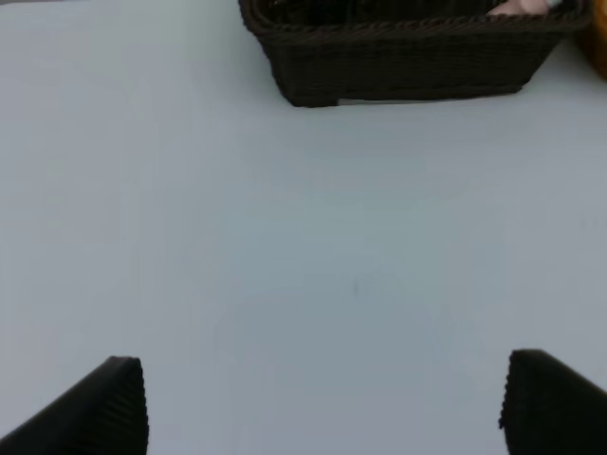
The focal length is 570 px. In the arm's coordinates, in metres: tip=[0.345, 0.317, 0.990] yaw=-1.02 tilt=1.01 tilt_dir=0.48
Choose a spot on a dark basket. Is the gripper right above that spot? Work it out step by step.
Dark basket: at (408, 63)
Spot straight below the gripper: below the image
Offset right in the image: about 0.104 m
Offset up in the image: about 0.348 m
Image right, in the arm's axes = (cos(yaw), sin(yaw)) = (cos(-1.02), sin(-1.02)) = (0.523, -0.852)
Image up, in the arm's axes = (-sin(yaw), cos(yaw)) = (0.852, 0.523)
Move = offset right * image right + offset up * image up = 0.104 * (0.523, -0.852) + 0.348 * (0.852, 0.523) = (0.351, 0.093) m
Goal = tip + move = (0.345, 0.317) + (0.351, 0.093) = (0.696, 0.410) m
Length of the move = sqrt(0.351^2 + 0.093^2) = 0.363 m
Lined up (within 0.02 m)? 0.363 >= 0.02, so no
